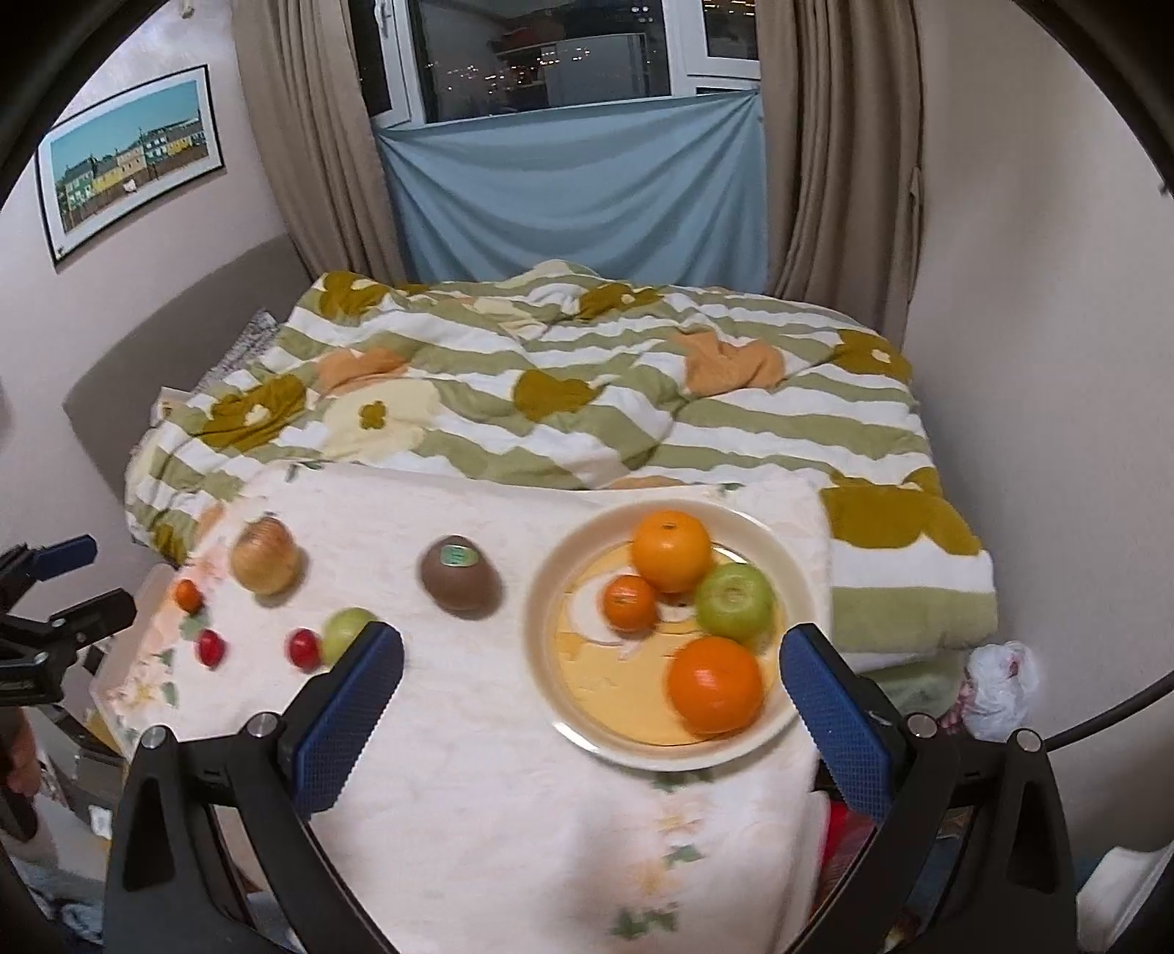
Question: If the brown kiwi tows the green fruit at (734, 599) behind it, which way is the pair heading in the image, right or left?
Answer: Left

Question: To correct an aim that landed on the green fruit at (734, 599) when the brown kiwi was the target, which way in the image should it move, right or left?
Answer: Left

